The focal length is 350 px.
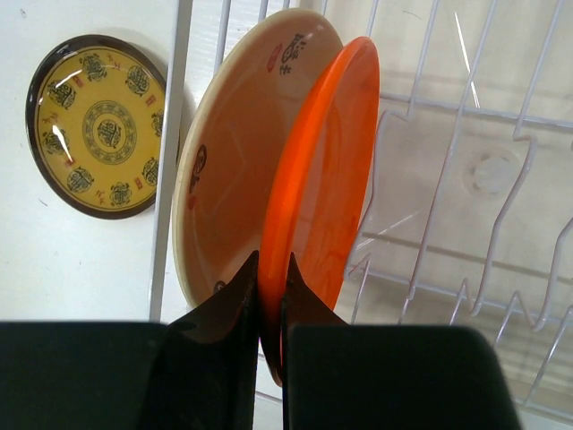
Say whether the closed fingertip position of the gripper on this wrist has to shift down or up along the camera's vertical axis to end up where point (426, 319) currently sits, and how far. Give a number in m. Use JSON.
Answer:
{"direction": "down", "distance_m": 0.057}

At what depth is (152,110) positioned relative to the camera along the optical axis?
0.956ft

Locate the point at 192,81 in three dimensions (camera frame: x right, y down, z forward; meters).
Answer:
(-0.075, -0.110, 0.281)

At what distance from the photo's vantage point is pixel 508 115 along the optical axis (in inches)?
8.65

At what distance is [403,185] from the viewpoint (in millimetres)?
245

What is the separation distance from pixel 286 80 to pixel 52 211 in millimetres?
299

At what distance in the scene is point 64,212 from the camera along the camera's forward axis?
339 millimetres

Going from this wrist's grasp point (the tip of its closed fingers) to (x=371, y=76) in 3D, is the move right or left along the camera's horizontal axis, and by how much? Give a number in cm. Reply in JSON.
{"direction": "right", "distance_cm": 4.8}

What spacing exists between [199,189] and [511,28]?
0.214 meters

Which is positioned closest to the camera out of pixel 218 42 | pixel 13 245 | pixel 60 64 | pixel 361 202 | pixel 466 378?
pixel 466 378

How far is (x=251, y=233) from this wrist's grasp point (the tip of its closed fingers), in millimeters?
22

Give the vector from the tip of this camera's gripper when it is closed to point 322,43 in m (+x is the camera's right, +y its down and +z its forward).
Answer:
(0.023, -0.098, 0.014)

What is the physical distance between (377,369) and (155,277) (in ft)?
1.076

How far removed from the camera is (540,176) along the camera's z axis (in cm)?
22.4

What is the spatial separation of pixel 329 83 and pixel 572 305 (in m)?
0.236

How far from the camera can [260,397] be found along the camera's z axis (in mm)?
105

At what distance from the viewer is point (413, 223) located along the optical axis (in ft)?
0.815

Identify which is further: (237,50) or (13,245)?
(13,245)

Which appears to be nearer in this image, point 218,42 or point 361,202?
point 361,202

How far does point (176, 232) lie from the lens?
0.390 ft

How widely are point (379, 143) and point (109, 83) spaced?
0.228 meters

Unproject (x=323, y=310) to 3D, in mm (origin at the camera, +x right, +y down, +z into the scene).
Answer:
(9, 22, 86)

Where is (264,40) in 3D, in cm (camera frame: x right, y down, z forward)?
(-0.8, -6.4, 12.6)

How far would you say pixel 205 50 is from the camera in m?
0.274

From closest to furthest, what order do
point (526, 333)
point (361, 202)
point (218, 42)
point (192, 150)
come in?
point (192, 150), point (361, 202), point (526, 333), point (218, 42)

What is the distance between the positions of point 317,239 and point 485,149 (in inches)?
5.17
